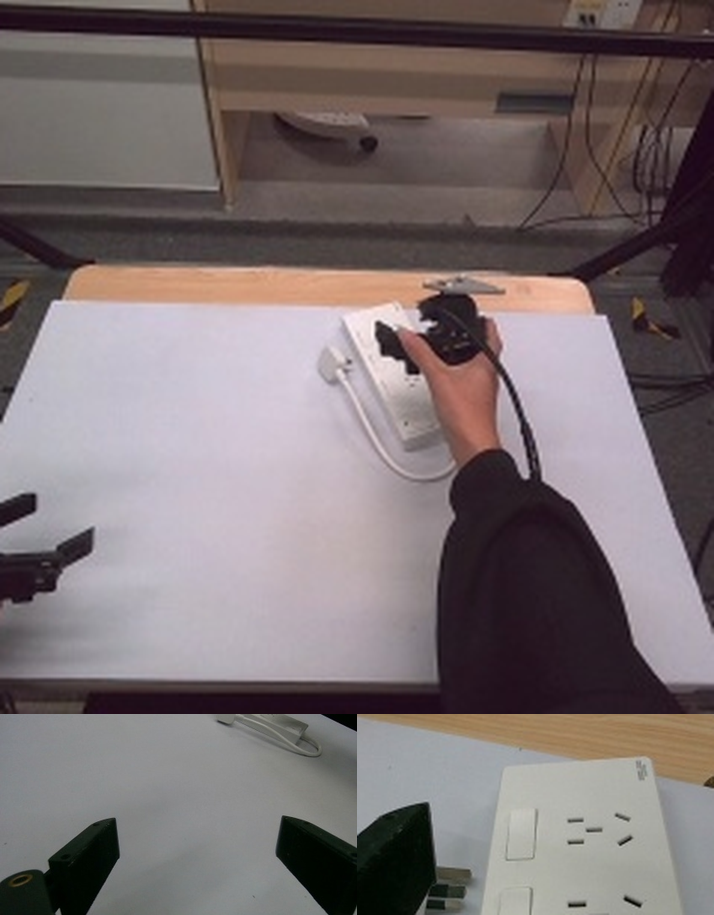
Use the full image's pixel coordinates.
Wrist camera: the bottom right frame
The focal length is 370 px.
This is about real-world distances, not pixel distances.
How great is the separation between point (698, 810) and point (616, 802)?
0.179 feet

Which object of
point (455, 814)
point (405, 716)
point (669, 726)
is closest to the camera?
point (455, 814)

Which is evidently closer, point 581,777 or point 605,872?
point 605,872

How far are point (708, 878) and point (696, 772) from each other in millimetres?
98

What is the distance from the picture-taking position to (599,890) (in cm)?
15.9

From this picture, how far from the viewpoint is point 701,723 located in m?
0.279

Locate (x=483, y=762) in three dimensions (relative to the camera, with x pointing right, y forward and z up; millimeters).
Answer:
(-36, 259, 37)

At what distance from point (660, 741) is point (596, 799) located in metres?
0.116

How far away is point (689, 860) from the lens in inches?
7.39

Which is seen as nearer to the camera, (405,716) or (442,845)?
(442,845)

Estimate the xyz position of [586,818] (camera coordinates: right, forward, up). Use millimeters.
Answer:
(26, 184, -2)

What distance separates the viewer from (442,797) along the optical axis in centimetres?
24.4

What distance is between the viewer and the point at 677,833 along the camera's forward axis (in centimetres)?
19.8

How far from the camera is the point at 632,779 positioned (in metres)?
0.194

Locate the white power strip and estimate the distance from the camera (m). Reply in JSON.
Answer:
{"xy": [582, 897], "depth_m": 0.159}

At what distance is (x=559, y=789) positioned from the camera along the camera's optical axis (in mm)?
198

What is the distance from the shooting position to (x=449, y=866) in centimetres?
21.0
